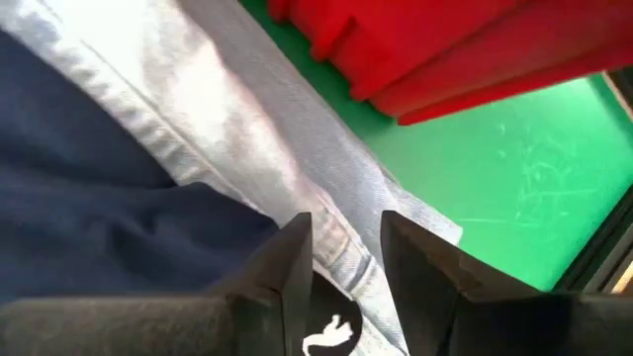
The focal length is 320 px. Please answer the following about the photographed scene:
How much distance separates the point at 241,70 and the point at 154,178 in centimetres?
6.5

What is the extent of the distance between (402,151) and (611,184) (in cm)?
17.9

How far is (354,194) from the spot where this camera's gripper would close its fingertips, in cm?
5.6

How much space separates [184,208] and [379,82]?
0.107m

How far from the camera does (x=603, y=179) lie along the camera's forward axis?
0.243m

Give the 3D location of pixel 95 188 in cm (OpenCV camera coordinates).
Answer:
(-9.2, 0.4, 13.4)

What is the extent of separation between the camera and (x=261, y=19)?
0.600 ft

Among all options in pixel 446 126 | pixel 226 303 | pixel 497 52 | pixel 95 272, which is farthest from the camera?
pixel 446 126

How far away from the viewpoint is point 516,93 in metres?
0.107

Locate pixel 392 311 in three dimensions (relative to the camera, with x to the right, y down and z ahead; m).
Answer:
(0.035, 0.061, 0.148)

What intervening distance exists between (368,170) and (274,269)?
0.352ft

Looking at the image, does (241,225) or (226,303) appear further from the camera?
(241,225)

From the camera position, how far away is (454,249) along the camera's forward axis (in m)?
0.079

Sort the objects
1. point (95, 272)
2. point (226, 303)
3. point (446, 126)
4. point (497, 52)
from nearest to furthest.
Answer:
point (226, 303) → point (497, 52) → point (95, 272) → point (446, 126)

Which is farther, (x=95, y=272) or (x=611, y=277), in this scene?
(x=611, y=277)

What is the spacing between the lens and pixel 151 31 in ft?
0.438

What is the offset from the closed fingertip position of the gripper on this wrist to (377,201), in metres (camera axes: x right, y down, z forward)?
(0.021, -0.007, 0.053)

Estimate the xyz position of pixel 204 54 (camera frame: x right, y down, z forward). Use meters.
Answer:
(-0.048, -0.053, 0.138)

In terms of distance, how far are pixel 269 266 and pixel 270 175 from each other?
0.268 ft

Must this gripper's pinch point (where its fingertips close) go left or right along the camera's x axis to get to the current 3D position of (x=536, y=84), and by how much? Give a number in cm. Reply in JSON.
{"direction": "right", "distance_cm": 5.8}

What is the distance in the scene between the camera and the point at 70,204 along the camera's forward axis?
0.432 ft

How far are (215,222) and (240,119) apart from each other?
0.157ft

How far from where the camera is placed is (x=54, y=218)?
5.13 inches

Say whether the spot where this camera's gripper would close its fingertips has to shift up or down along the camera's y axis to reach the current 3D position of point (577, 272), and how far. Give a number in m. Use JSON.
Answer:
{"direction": "down", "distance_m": 0.047}

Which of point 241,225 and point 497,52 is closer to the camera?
point 497,52

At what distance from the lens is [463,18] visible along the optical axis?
92 mm

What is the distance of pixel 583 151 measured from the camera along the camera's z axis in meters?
0.240
